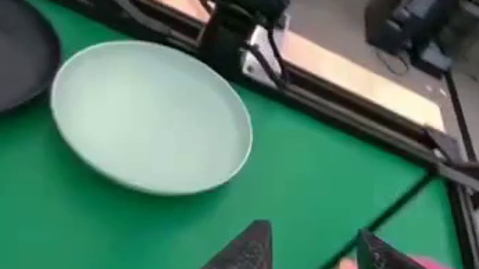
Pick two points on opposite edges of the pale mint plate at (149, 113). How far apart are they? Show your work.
True span ~ 18.8 cm
Opposite edges: (58, 71), (243, 164)
Span in the image = sqrt((243 - 58)**2 + (164 - 71)**2) = 207 px
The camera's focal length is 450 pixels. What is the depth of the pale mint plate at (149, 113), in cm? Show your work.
Depth = focal length * true span / span in the image = 450 * 18.8 / 207 = 40.9 cm
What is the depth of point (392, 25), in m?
2.523
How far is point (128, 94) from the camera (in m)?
0.446
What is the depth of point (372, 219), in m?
0.498
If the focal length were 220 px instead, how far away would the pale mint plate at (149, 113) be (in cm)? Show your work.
Depth = focal length * true span / span in the image = 220 * 18.8 / 207 = 20.0 cm
